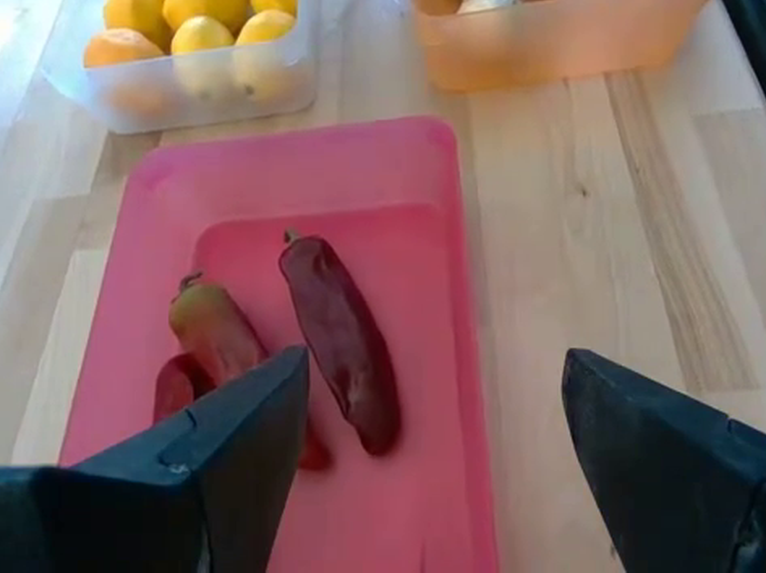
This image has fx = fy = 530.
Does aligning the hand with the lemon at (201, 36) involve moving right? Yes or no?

No.

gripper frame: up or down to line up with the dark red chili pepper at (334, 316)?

Down.

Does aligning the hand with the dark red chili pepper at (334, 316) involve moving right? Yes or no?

No.

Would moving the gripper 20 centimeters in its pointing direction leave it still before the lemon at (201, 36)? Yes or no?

Yes.

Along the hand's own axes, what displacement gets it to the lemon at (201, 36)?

Left: 140 millimeters / up: 97 millimeters / forward: 318 millimeters.

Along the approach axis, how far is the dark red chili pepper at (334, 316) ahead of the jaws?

159 millimeters.

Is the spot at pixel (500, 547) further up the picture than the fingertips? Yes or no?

No.

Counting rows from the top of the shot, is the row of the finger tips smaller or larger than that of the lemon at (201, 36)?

Larger.

